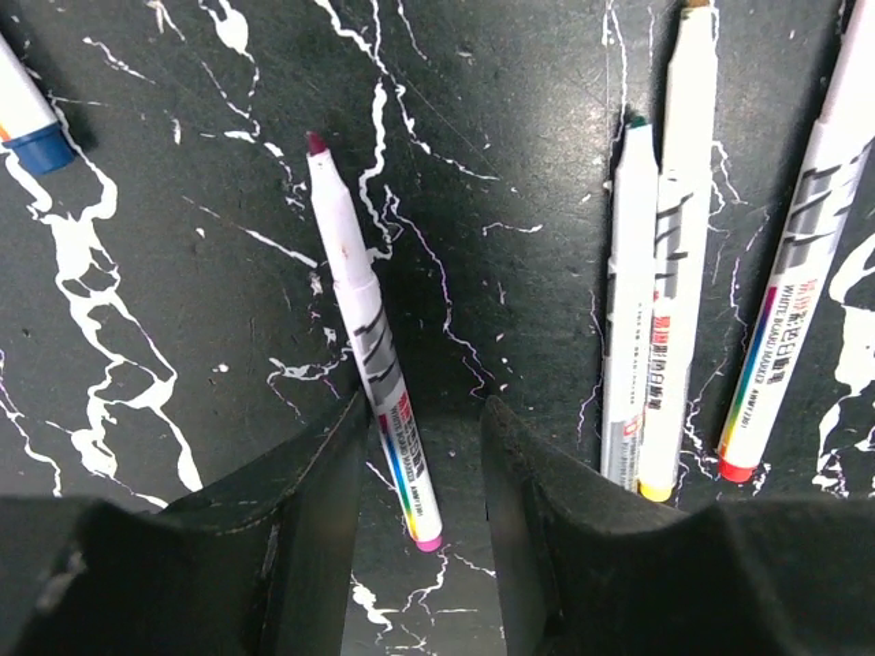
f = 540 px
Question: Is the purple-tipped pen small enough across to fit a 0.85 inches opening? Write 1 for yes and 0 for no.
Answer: 1

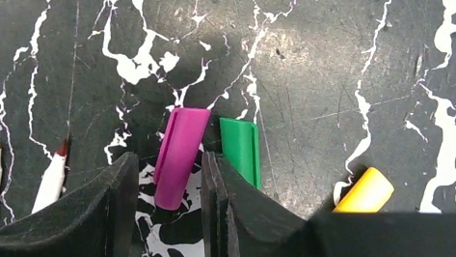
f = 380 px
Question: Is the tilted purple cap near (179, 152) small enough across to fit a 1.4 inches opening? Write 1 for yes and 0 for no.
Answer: 1

